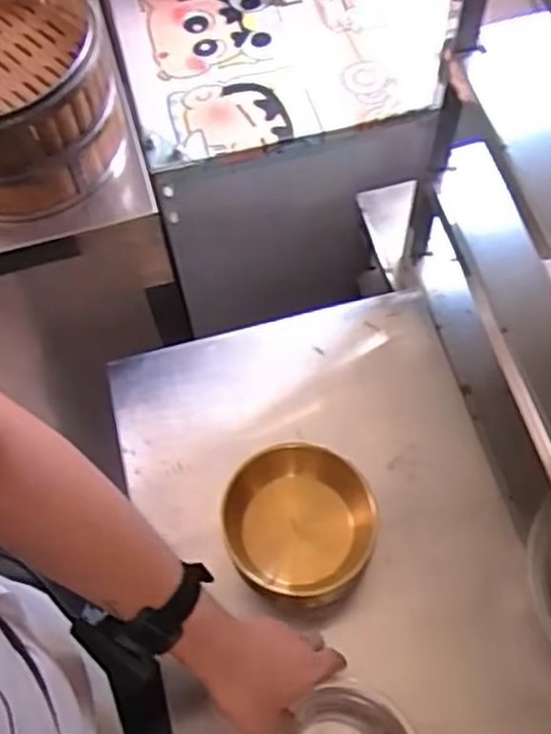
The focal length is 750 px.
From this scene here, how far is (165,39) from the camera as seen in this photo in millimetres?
1093

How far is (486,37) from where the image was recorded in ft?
2.36

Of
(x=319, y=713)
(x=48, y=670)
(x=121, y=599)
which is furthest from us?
(x=319, y=713)

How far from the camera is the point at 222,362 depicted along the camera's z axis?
92.4 cm

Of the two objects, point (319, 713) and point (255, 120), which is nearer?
point (319, 713)

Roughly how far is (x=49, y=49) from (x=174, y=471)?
0.45 metres

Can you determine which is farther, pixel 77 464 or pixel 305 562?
pixel 305 562

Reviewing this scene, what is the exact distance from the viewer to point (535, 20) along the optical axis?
2.426 ft

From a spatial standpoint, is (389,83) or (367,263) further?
(367,263)

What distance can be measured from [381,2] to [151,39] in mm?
348

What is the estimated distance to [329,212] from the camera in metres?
1.13

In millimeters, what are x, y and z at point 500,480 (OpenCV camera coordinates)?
(251, 128, 844)

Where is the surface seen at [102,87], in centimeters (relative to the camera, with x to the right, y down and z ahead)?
(-16.8, -27.0, 74.1)

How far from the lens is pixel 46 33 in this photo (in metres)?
0.77

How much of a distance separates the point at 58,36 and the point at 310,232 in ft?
1.62

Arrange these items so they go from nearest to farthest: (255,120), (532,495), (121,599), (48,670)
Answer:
(48,670), (121,599), (532,495), (255,120)

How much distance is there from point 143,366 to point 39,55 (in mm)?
359

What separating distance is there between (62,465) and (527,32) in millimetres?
599

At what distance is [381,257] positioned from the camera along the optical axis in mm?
1143

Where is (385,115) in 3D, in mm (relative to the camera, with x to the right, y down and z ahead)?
(149, -341, 1047)

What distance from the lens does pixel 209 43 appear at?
1.10 metres

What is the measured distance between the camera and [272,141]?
1026 mm

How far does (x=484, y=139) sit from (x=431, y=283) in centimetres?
22.8
